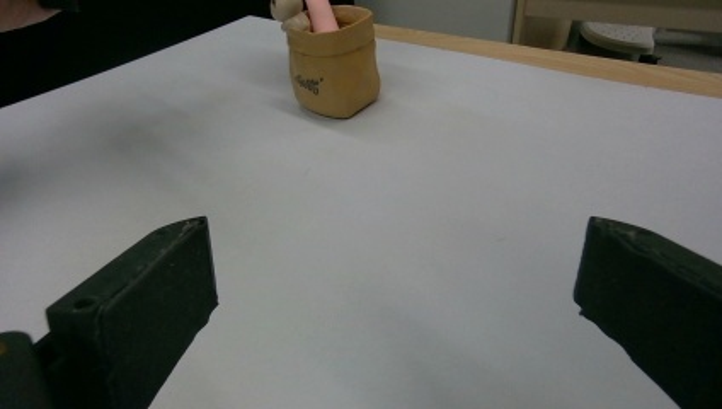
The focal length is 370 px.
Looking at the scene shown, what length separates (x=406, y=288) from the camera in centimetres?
19.3

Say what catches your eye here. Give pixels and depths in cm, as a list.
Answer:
- pouch (334,72): 30.6 cm

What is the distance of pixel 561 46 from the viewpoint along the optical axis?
5.680 feet

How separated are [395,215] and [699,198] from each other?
17.4 centimetres

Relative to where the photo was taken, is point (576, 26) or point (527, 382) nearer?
point (527, 382)

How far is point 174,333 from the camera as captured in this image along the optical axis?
7.3cm

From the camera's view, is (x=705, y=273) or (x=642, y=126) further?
(x=642, y=126)

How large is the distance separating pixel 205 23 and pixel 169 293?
855 mm

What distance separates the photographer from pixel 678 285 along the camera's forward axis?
6.6 centimetres

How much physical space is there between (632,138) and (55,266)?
1.319 feet

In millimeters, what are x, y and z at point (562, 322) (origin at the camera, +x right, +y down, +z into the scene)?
(92, 54, 168)

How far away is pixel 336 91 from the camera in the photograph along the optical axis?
0.315 m

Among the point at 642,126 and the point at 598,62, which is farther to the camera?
the point at 598,62

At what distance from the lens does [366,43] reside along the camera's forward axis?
306mm

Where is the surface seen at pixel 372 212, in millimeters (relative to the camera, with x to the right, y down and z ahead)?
(8, 5, 239)

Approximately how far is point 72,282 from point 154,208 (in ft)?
0.226

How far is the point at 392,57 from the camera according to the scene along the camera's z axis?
428 mm

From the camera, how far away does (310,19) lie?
0.310 metres
